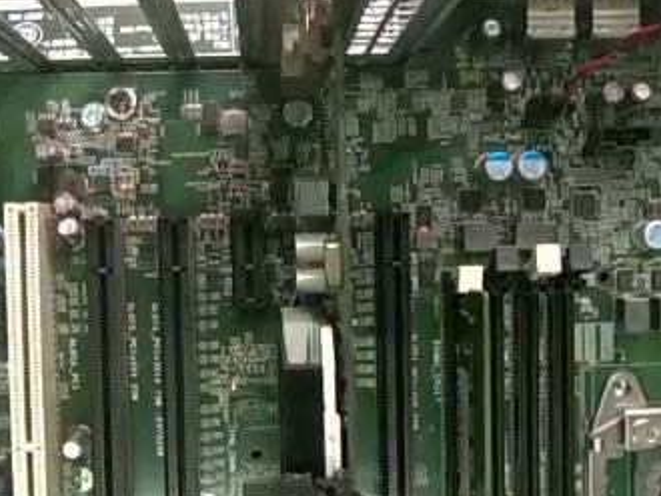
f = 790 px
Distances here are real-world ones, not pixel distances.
Input: If I drew a straight line from pixel column 121, row 199 to pixel column 591, row 145, how long would it be? No need to be exact. Tell me briefly.
Output: About 14 cm apart.
Input: Tell me how far into the scene pixel column 139, row 329 sits, measured from the camera. No need to be exact. Tell me briefly.
Output: About 22 cm.
Input: How far is pixel column 101, row 355 from me, looking through this camera? No need to be exact. Tell me briefly.
Output: Looks like 22 cm.
Input: Give me the range from the camera to pixel column 591, row 145. No need to be exact. Tell me briefly.
Output: It's about 23 cm away.
Input: Estimate the camera's range to pixel column 401, row 277. No need to be exact. Tell me briefly.
Output: Around 23 cm.
Input: What is the true 3D distance from pixel column 401, row 277 to pixel column 139, row 329? No need to be exact. Tell me briefly.
Output: The distance is about 8 cm.
Input: Is pixel column 45, row 491 more than 11 cm from where the picture was taken?
Output: yes
Input: Find out if pixel column 121, row 199 is farther than 9.9 cm from the camera
Output: yes
